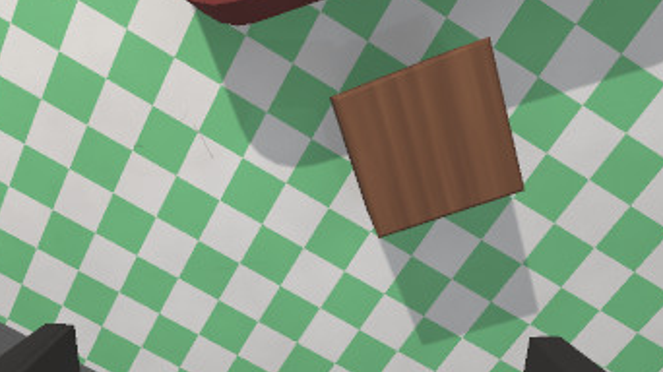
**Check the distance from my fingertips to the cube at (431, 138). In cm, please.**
roughly 9.4 cm

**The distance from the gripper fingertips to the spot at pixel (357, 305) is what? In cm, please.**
Around 13.1 cm to the spot at pixel (357, 305).

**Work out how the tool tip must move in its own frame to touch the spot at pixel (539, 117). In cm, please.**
That's 10.3 cm to the right, 5.5 cm up and 11.8 cm forward.

